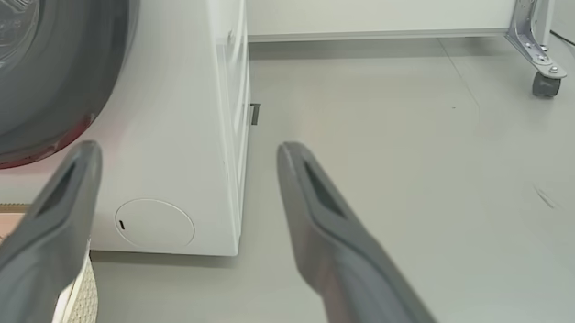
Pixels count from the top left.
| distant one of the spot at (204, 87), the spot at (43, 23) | the spot at (204, 87) |
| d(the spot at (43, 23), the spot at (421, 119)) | 0.73 m |
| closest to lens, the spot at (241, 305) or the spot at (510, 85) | the spot at (241, 305) |
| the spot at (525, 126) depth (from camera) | 0.92 m |
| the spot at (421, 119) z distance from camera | 0.93 m |
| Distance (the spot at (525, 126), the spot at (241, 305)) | 0.62 m |
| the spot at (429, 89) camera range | 1.02 m |
